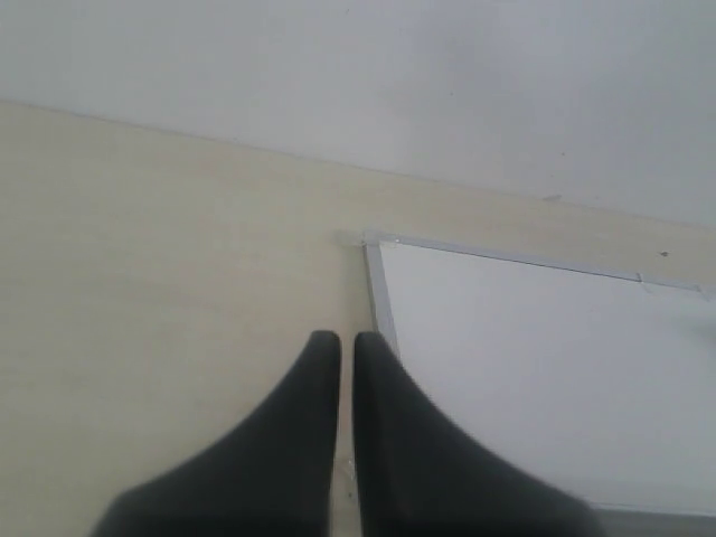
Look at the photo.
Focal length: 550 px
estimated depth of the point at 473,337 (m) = 0.45
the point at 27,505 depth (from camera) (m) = 0.27
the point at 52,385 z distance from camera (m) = 0.33
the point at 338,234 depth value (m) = 0.55
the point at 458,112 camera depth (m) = 0.66
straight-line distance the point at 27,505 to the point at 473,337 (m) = 0.32
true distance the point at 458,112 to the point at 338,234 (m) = 0.24
